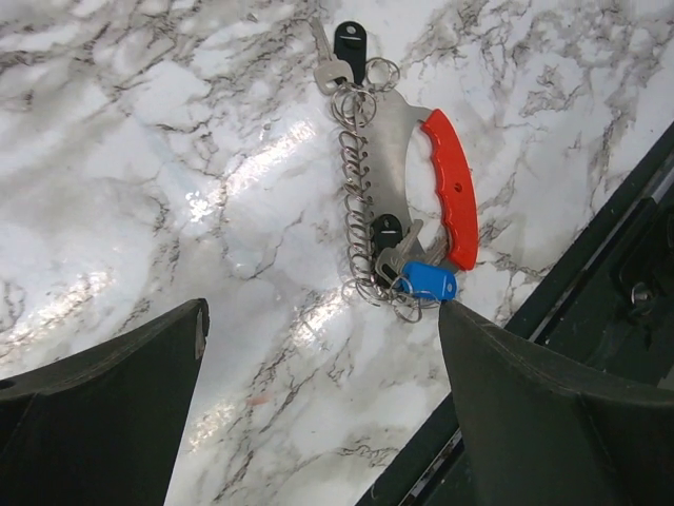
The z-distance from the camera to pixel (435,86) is 30.9 centimetres.
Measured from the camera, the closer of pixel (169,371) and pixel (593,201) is pixel (169,371).
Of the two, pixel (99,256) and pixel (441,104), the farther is pixel (441,104).
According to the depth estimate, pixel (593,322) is 35.2 centimetres from the camera.
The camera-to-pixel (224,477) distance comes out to 22.2 centimetres.
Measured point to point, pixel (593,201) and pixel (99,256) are 38.9 centimetres apart.
